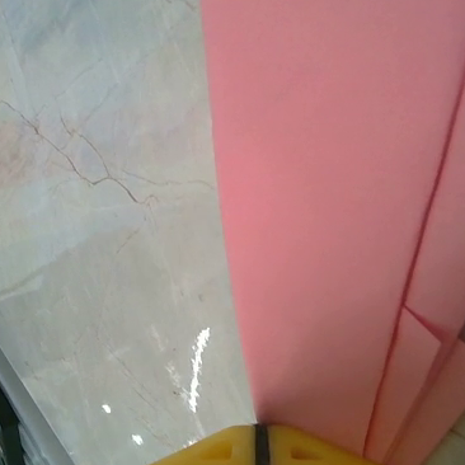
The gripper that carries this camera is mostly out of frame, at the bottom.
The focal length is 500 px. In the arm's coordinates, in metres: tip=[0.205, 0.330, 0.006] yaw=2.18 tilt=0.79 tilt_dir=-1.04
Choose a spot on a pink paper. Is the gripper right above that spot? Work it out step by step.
Pink paper: pixel (337, 59)
Going straight down, the gripper lands at: (277, 446)
Gap right in the image ~ 0.011 m
Gap up in the image ~ 0.068 m
Image right, in the arm's axes = (cos(yaw), sin(yaw)) = (cos(2.18), sin(2.18)) = (-0.572, 0.820)
Image up, in the arm's axes = (-sin(yaw), cos(yaw)) = (-0.820, -0.572)
Move = gap right * image right + gap up * image up = 0.011 * (-0.572, 0.820) + 0.068 * (-0.820, -0.572) = (-0.062, -0.030) m
Goal = tip + move = (0.205, 0.330) + (-0.062, -0.030) = (0.143, 0.300) m
Distance to move = sqrt((-0.062)**2 + (-0.030)**2) = 0.069 m
Lined up (within 0.02 m)? 0.069 >= 0.02, so no
